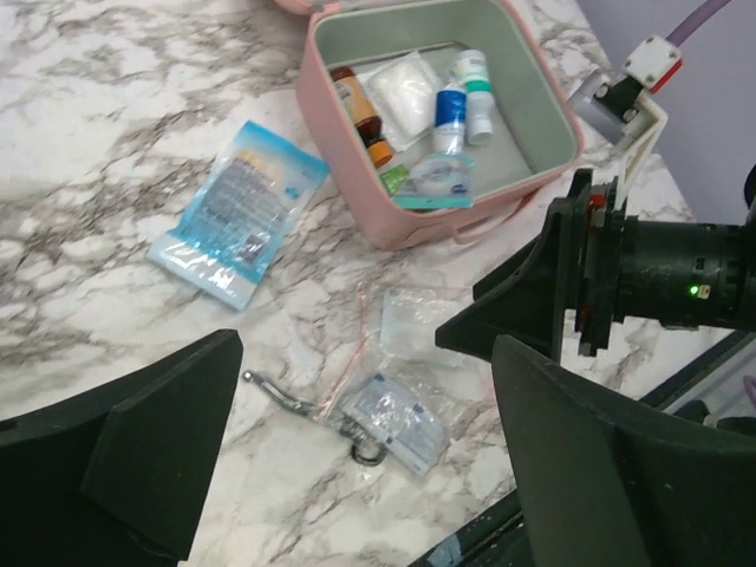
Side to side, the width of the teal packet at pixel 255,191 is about 9 cm.
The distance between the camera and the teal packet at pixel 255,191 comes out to 44 cm.
